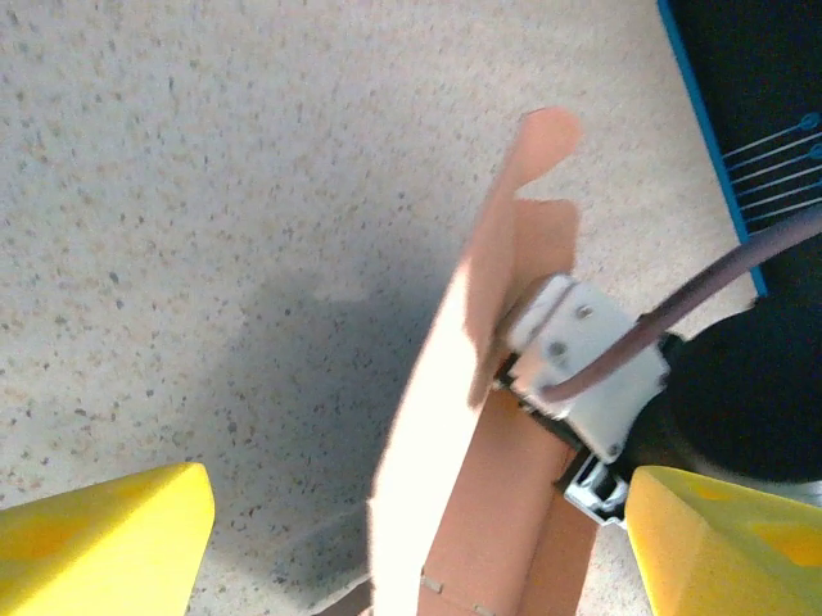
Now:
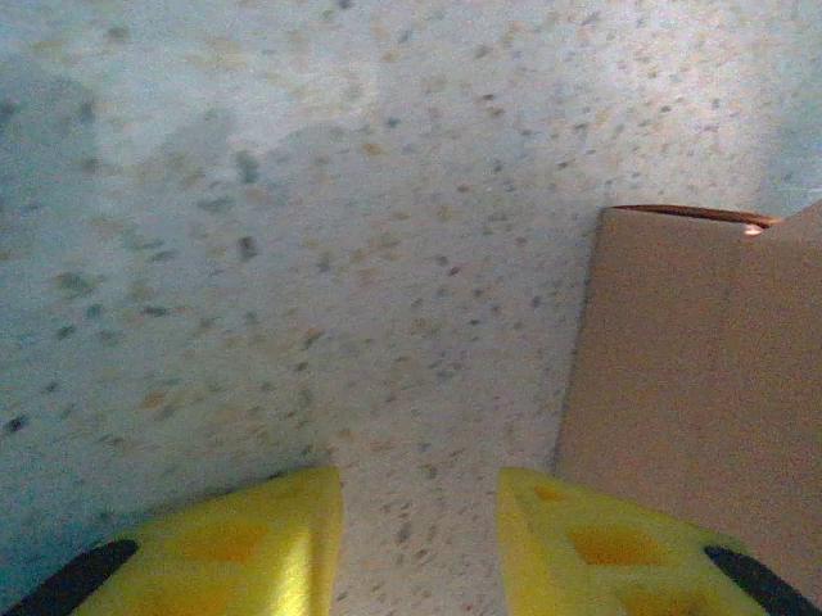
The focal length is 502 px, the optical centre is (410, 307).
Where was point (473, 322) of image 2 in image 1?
[245, 324]
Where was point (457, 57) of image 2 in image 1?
[200, 222]
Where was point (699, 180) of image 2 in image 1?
[408, 235]
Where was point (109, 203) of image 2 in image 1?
[69, 296]
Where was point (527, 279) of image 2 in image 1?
[276, 302]
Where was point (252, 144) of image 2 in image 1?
[115, 271]
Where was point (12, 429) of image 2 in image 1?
[45, 367]
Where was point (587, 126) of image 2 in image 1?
[292, 229]
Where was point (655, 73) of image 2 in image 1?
[336, 196]
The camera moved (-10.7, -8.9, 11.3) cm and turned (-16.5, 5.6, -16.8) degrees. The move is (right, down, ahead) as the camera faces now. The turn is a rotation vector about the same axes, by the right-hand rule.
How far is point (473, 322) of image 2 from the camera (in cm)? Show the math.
Match in image 1: (245, 324)
Lens distortion: small
Corrected for the turn = (245, 324) rotated by (16.5, -5.6, 16.8) degrees = (204, 115)
Parallax in x = 204 - 473 = -269 px
Pixels from centre = 204 - 410 = -206 px
Depth = (focal length * move right - pixels from centre * move ahead) / parallax = (502 * (-10.7) - (-206) * 11.3) / (-269) = (-5371.4 - (-2327.8)) / (-269) = -3043.6 / (-269) = 11.3 cm
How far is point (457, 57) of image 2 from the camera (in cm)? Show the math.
Match in image 1: (200, 222)
Lens distortion: small
Corrected for the turn = (200, 222) rotated by (16.5, -5.6, 16.8) degrees = (174, -24)
Parallax in x = 174 - 457 = -283 px
Pixels from centre = 174 - 410 = -236 px
Depth = (focal length * move right - pixels from centre * move ahead) / parallax = (502 * (-10.7) - (-236) * 11.3) / (-283) = (-5371.4 - (-2666.8)) / (-283) = -2704.6 / (-283) = 9.6 cm
